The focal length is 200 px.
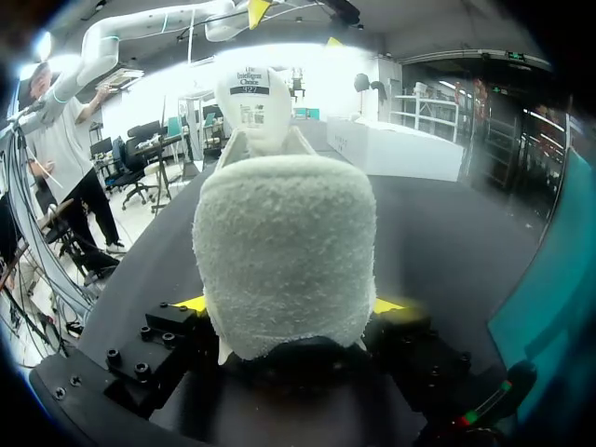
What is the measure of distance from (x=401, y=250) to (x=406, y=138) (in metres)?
0.28

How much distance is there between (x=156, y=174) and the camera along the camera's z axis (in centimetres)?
217.3

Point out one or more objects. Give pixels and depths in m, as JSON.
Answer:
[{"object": "shoe", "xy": [284, 251], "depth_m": 0.053}]

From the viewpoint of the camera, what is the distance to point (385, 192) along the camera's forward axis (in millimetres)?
299

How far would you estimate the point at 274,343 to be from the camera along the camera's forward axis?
0.06m

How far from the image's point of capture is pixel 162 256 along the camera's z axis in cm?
18.2

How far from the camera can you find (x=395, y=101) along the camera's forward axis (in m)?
3.63

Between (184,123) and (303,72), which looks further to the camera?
(184,123)

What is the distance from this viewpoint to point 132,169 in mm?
2072

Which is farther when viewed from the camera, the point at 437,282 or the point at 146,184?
the point at 146,184

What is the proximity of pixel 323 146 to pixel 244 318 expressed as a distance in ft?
2.12

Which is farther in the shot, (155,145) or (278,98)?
(155,145)

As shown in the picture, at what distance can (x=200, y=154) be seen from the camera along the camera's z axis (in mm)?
1833

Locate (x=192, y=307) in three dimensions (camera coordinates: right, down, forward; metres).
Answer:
(-0.047, 0.039, 0.079)

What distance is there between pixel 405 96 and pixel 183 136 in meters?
4.38

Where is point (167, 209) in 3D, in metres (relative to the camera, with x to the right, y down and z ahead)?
(-0.207, -0.029, 0.280)

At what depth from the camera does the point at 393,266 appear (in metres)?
0.16

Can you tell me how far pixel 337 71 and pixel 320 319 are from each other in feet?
16.17
